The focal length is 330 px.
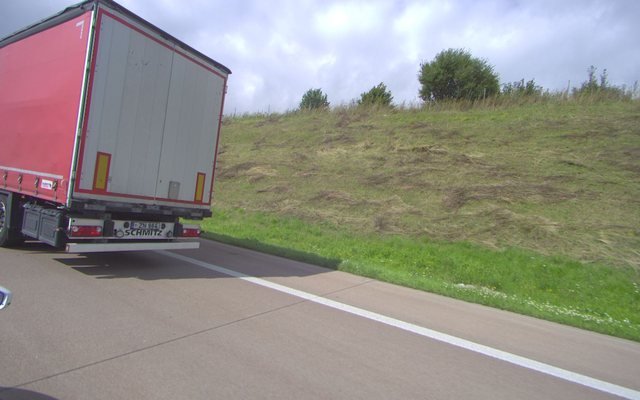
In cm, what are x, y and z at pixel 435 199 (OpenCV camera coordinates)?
(510, -39, 1470)

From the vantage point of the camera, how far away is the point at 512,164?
52.6ft

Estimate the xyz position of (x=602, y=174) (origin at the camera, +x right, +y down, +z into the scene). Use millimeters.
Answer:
(11850, -1392, 13851)

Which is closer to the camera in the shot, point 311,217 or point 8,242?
point 8,242

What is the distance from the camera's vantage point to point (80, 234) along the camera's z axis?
449 cm

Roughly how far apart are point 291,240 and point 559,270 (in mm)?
9115

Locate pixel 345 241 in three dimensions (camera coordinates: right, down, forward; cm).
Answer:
(97, 126, 1323)

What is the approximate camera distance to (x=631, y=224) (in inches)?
435

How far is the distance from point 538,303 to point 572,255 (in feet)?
15.0

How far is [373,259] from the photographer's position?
35.6 feet

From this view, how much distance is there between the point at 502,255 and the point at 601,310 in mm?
3307

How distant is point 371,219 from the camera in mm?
14463

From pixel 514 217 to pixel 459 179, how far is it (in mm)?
3851

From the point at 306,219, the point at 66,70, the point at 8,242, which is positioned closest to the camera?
the point at 66,70

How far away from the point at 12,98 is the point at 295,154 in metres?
17.8

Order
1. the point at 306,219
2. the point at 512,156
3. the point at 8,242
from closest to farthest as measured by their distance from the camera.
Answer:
the point at 8,242, the point at 306,219, the point at 512,156

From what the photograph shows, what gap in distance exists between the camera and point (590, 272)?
377 inches

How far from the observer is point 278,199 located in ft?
57.8

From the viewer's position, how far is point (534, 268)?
32.9ft

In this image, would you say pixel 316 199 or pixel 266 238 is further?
pixel 316 199

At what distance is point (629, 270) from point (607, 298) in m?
1.74

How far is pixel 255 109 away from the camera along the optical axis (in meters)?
6.45

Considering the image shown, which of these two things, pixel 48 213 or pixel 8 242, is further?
pixel 8 242
